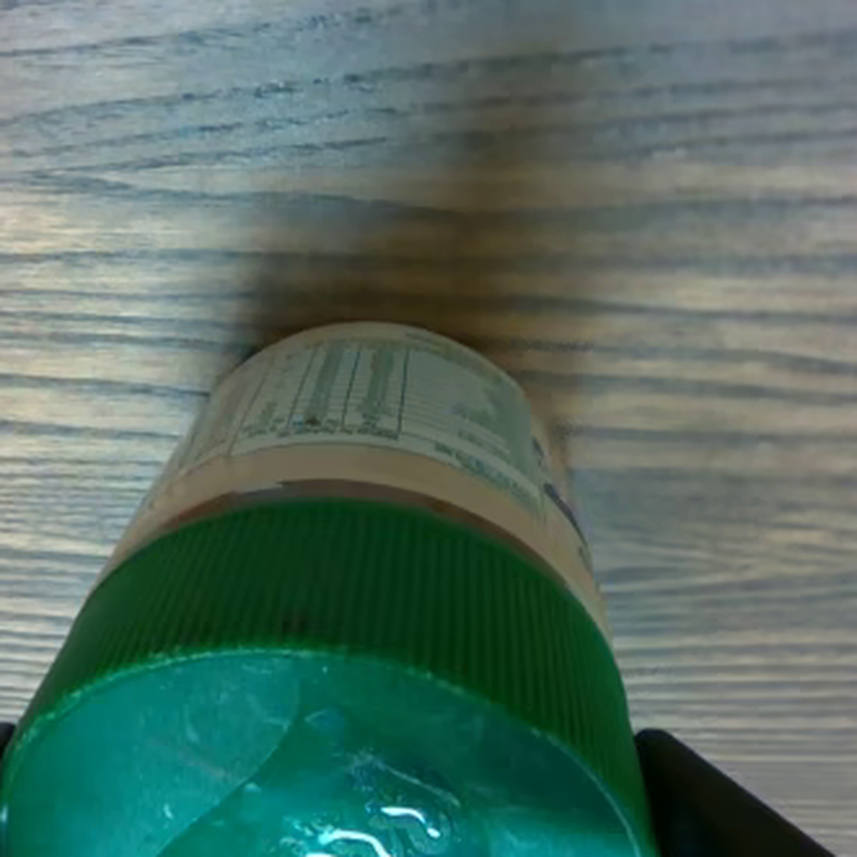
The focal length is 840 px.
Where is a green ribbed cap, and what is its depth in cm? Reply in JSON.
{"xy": [324, 752], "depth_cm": 7.0}
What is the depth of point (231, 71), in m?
0.124
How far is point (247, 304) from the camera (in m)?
0.140
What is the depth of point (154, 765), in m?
0.072
